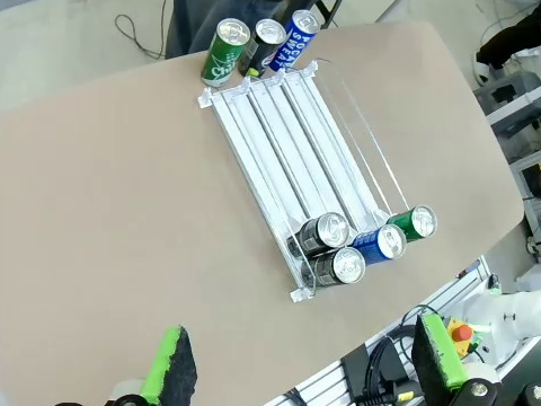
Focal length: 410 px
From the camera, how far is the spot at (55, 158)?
About 57.3 centimetres
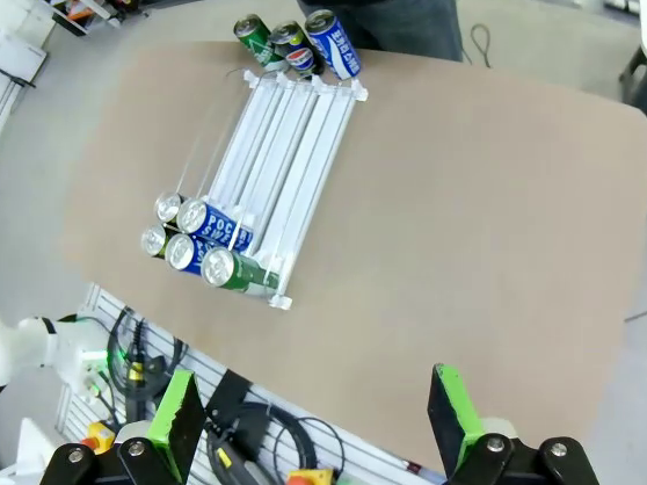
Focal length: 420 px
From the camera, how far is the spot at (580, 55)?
About 140.9 centimetres
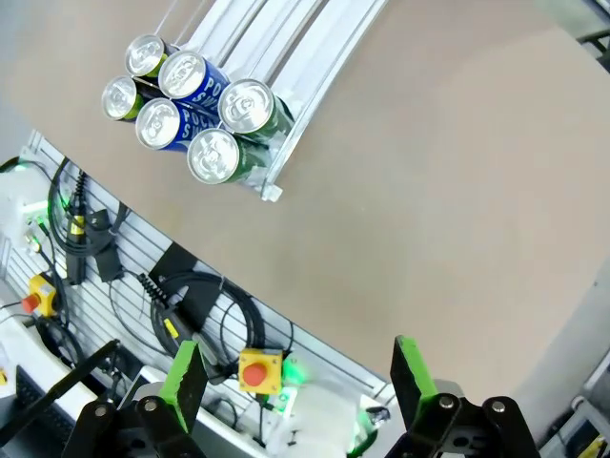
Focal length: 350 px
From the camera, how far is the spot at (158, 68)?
About 32.3 centimetres
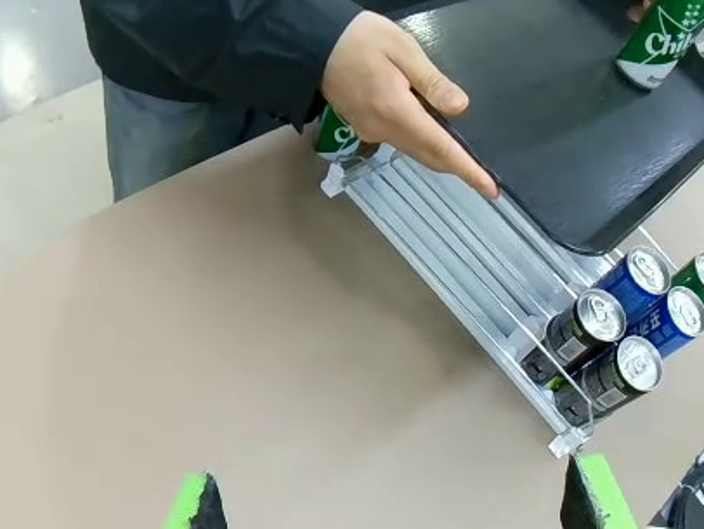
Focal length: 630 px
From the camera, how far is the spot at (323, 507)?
About 51.0 centimetres
